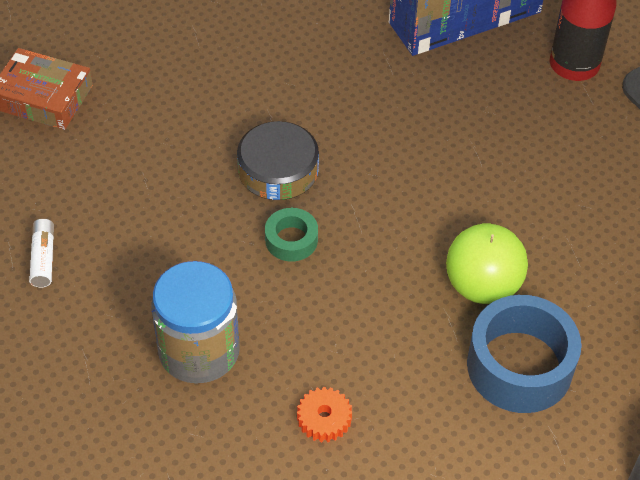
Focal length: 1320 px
From the gear at (328, 423) to the box at (43, 88) it is 1.6 ft.
Measured from the camera, the box at (43, 88) is 4.7 ft away.
The camera is separated from the gear at (328, 423) by 3.9 ft.
Pixel (247, 151) and the battery at (41, 253) are 0.8 ft apart.
